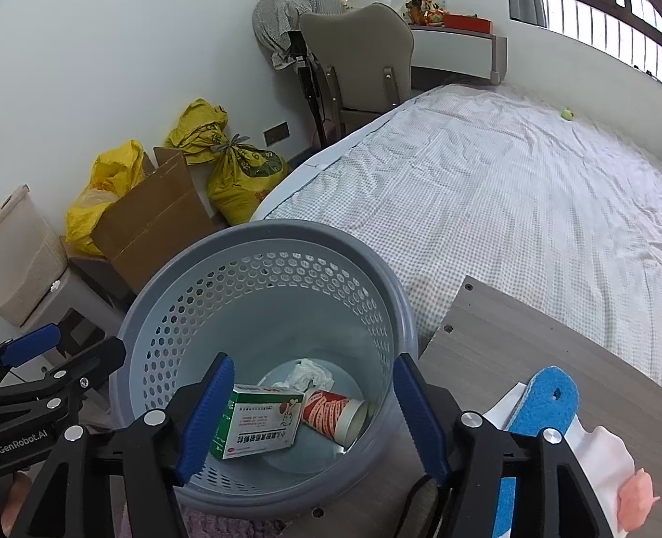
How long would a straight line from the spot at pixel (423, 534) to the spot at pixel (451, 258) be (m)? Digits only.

0.340

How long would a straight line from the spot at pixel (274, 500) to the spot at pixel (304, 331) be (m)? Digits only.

0.277

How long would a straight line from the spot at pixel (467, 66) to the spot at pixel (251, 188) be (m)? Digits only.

1.048

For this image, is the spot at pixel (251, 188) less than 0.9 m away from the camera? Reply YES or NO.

NO

